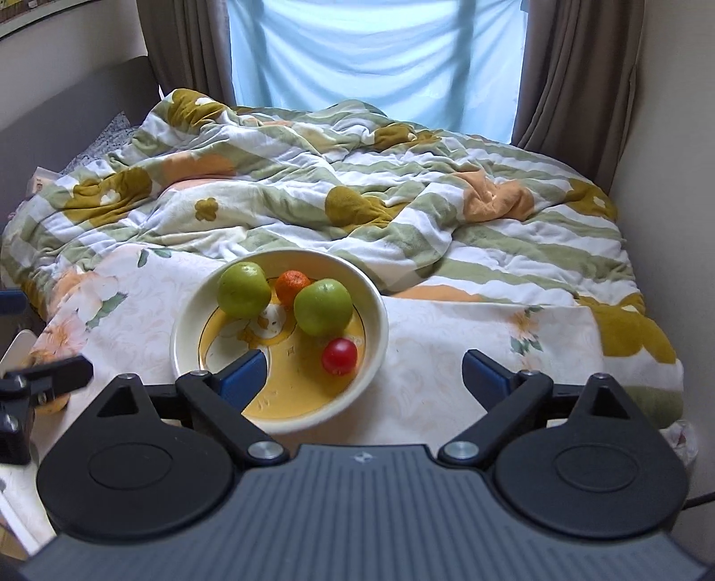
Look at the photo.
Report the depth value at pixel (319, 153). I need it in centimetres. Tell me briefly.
In camera coordinates, pixel (319, 153) has a depth of 93.7 centimetres.
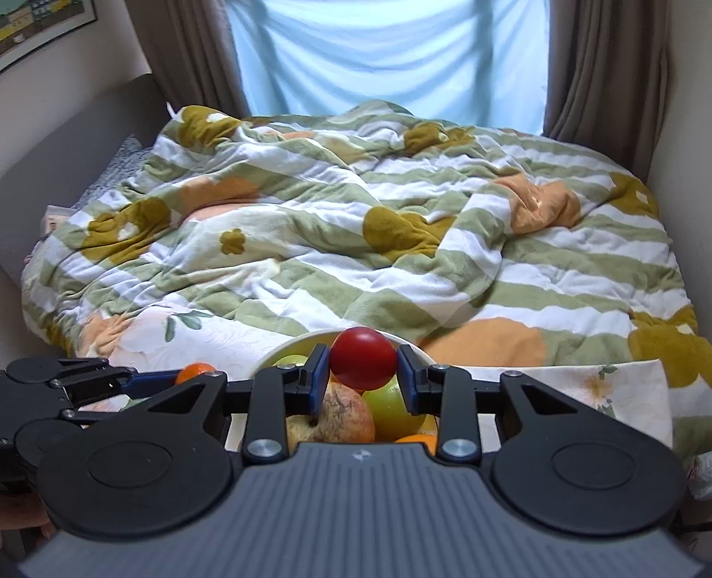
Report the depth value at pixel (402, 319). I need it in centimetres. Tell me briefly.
In camera coordinates, pixel (402, 319) has a depth of 48.3 centimetres.
